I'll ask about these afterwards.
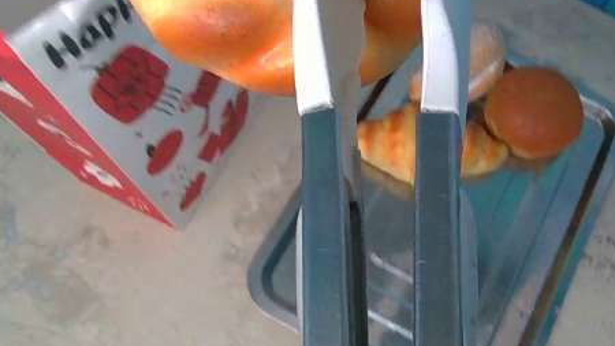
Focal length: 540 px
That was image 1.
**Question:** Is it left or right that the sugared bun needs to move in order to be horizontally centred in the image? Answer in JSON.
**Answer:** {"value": "left"}

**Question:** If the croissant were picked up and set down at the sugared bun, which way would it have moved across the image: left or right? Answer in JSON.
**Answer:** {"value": "right"}

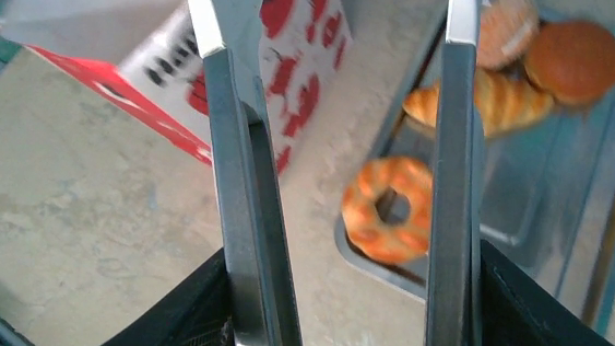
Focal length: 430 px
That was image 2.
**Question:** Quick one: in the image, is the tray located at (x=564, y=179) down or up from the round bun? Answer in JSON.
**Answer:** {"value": "down"}

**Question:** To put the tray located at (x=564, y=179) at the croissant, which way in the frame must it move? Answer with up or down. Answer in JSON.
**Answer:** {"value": "up"}

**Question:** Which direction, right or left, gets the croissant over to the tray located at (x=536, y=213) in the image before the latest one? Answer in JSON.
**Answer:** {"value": "right"}

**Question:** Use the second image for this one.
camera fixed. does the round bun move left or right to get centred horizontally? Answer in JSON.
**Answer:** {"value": "left"}

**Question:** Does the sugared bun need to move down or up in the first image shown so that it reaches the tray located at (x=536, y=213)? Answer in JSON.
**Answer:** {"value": "down"}

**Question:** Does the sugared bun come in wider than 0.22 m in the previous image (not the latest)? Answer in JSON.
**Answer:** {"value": false}

